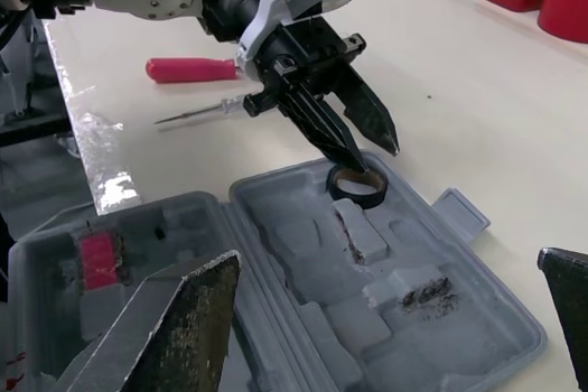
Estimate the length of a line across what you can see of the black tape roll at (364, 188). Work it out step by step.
Actual size ≈ 4.2 cm
Edges: (328, 185), (387, 190)
Size in the image = √((387 − 328)² + (190 − 185)²) = 59 px
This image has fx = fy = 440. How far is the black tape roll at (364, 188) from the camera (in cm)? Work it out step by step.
Depth = focal length × actual size / size in the image = 440 × 4.2 / 59 = 31.3 cm
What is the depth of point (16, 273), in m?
0.247
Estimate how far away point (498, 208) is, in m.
0.327
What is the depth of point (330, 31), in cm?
28.3
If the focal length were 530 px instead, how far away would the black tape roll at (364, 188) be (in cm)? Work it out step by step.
Depth = focal length × actual size / size in the image = 530 × 4.2 / 59 = 37.7 cm
